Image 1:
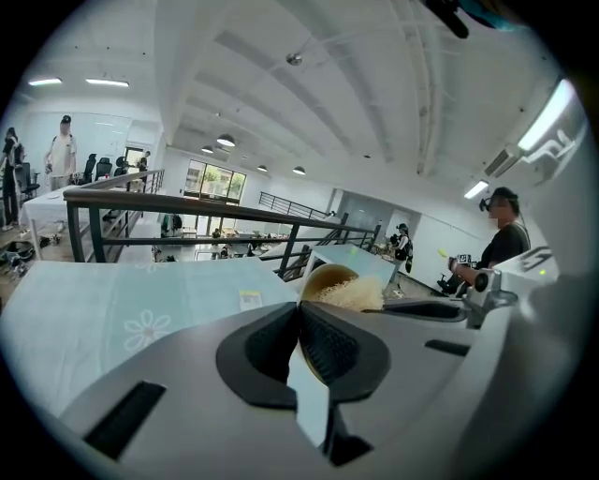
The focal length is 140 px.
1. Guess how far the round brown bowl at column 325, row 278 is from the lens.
Roughly 0.14 m.
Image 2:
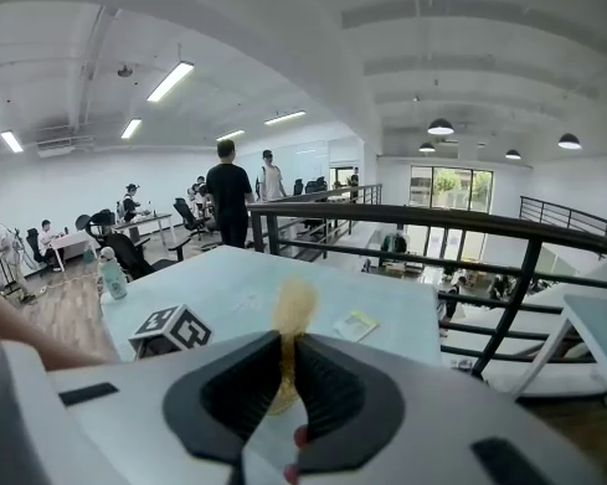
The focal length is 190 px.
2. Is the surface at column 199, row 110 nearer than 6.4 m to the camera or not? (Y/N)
Y.
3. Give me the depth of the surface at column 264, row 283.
Roughly 0.73 m from the viewpoint.
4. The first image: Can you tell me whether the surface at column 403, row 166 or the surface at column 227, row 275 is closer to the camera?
The surface at column 227, row 275.
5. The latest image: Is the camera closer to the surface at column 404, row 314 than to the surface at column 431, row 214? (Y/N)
Y.
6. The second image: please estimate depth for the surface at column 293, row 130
Estimated at 5.05 m.
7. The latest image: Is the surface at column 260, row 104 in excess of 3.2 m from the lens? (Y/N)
Y.
